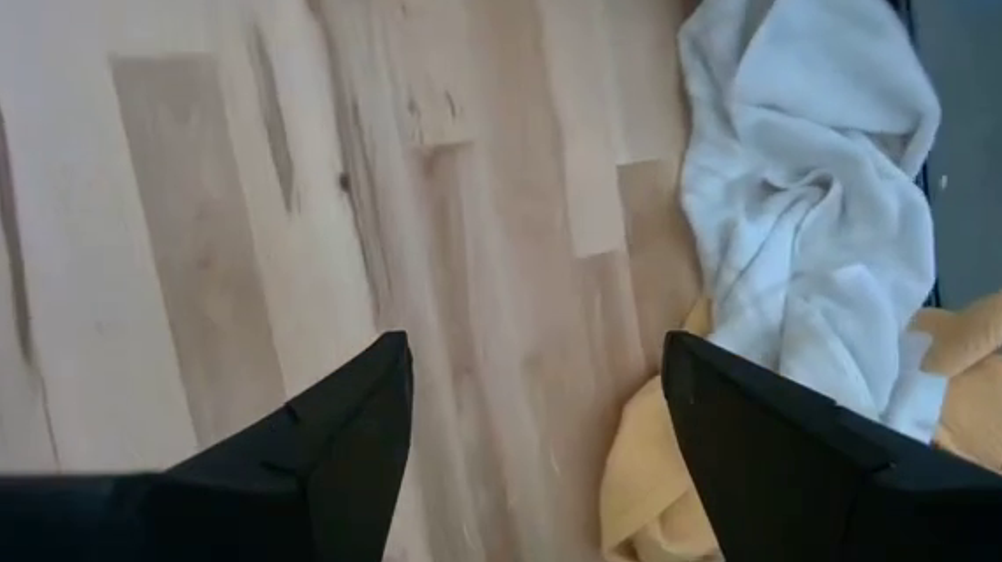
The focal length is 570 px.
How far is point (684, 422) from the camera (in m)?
0.096
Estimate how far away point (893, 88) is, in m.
0.360
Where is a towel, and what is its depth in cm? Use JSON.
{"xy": [814, 102], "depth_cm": 36.0}
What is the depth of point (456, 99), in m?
0.317
